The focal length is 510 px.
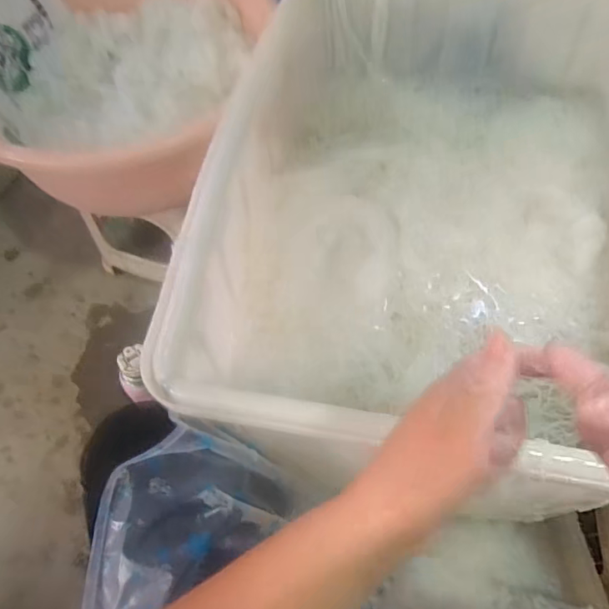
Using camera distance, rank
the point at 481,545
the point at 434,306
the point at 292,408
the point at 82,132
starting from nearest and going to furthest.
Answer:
the point at 292,408 → the point at 434,306 → the point at 481,545 → the point at 82,132

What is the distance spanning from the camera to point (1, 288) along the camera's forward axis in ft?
3.644

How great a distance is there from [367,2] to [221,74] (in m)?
0.240

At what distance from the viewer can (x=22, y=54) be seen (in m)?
0.869

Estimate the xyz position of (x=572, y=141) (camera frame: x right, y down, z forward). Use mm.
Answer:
(386, -232, 758)

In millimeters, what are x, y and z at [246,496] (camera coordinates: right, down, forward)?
(-53, 176, 455)

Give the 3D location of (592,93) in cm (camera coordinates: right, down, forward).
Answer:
(44.9, -32.5, 82.7)

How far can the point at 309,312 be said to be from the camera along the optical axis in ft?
2.023

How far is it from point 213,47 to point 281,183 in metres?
0.265

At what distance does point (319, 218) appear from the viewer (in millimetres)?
688

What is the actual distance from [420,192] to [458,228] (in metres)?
0.079

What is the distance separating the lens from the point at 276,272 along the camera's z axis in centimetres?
64.3

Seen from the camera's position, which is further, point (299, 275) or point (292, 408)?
point (299, 275)

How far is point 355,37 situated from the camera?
2.734ft

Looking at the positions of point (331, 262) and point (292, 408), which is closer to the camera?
point (292, 408)

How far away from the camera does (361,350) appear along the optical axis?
0.599 metres

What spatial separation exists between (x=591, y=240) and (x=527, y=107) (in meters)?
0.272

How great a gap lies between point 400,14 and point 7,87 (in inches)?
24.26

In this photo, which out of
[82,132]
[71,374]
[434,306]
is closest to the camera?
[434,306]

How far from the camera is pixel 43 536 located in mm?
828

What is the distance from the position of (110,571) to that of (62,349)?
68.1 centimetres

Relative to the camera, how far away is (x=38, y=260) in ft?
3.794
